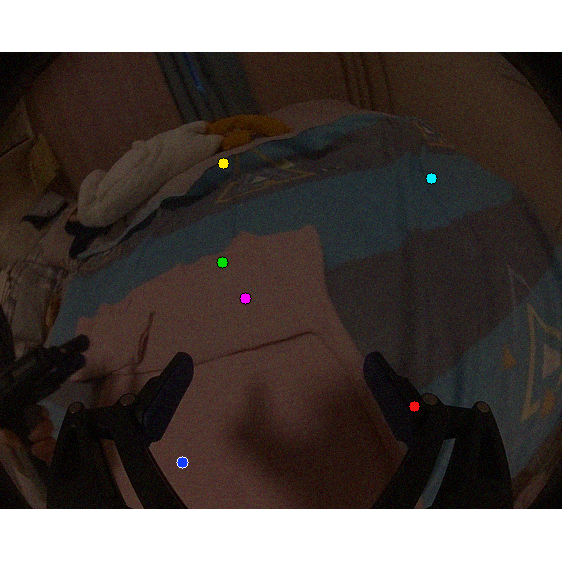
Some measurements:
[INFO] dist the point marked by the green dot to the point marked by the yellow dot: 33.6 centimeters
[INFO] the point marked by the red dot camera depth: 6.2 centimeters
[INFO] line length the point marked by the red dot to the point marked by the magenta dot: 21.0 centimeters
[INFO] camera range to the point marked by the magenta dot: 24.7 centimeters
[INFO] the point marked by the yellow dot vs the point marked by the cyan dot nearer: The point marked by the cyan dot
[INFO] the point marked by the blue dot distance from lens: 14.8 centimeters
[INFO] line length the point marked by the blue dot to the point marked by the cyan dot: 57.1 centimeters
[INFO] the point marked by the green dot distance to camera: 31.0 centimeters
